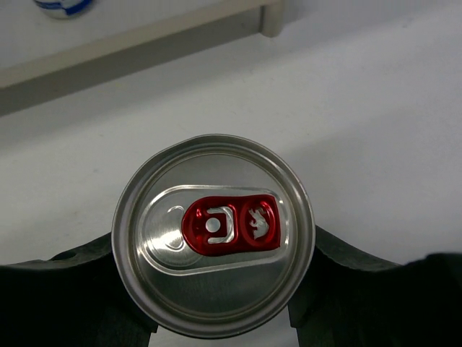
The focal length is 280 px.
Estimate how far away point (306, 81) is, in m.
0.285
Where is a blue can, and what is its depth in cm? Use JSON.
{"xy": [69, 11], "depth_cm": 23.4}
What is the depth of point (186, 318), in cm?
7.5
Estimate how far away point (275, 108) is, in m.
0.275
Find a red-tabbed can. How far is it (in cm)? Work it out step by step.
Position in the image: (214, 225)
Opposite edges: (120, 274), (307, 199)
Apparent span = √((307 − 120)² + (274 − 199)²) = 201 px
Physical span ≈ 5.9 cm
Depth = focal length × physical span / apparent span = 280 × 5.9 / 201 = 8.2 cm
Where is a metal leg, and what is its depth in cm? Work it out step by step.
Position in the image: (271, 12)
Opposite edges: (260, 17), (282, 19)
Apparent span = √((282 − 260)² + (19 − 17)²) = 22 px
Physical span ≈ 2.3 cm
Depth = focal length × physical span / apparent span = 280 × 2.3 / 22 = 29.3 cm
